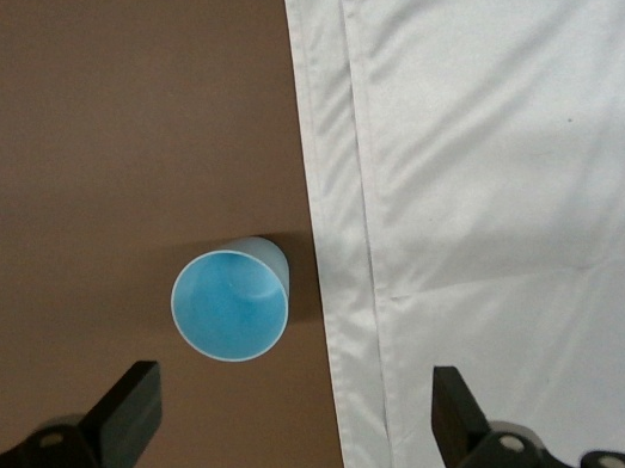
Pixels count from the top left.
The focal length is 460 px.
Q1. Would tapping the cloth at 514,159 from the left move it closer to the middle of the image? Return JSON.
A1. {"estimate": "no"}

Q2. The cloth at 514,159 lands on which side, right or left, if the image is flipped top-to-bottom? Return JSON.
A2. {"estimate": "right"}

